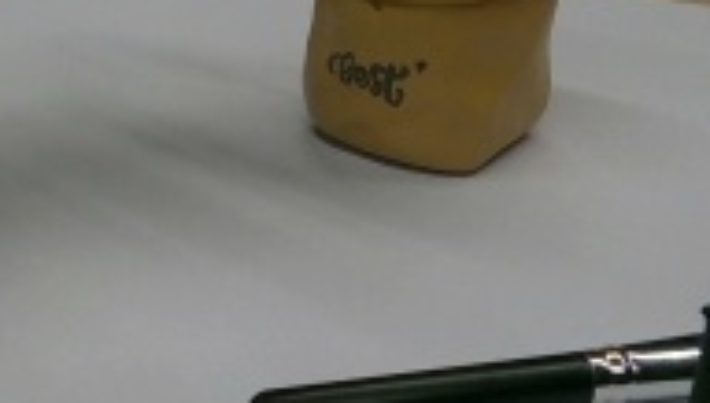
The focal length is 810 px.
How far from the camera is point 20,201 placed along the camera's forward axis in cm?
27.1

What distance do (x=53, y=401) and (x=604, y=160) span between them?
197 millimetres

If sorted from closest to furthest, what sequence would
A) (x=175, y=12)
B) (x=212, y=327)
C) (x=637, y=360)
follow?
(x=637, y=360), (x=212, y=327), (x=175, y=12)

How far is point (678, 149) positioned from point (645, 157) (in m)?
0.012

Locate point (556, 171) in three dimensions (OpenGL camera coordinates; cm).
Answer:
(6.5, 0.9, -28.3)

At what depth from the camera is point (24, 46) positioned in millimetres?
409

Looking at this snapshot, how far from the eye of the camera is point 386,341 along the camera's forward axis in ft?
0.676

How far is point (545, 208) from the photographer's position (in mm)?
263

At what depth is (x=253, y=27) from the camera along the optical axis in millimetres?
423

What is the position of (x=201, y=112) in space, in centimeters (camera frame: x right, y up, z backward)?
(-6.4, 3.7, -33.3)

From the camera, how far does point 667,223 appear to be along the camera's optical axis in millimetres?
255

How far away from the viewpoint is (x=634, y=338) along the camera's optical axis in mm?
208

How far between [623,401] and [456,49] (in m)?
0.120

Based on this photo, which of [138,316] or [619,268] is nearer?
[138,316]

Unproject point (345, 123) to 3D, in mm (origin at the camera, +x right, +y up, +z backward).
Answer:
(-4, 27, -289)

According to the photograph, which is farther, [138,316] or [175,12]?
[175,12]

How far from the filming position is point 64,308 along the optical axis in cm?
21.6

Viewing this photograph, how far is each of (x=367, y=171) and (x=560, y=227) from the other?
0.067 meters

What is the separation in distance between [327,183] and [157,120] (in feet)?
0.295

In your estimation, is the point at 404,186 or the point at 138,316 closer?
the point at 138,316

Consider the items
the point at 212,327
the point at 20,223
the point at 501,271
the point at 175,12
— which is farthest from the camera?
the point at 175,12

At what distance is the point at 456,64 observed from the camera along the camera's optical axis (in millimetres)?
261

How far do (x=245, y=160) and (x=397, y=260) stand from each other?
0.083 meters
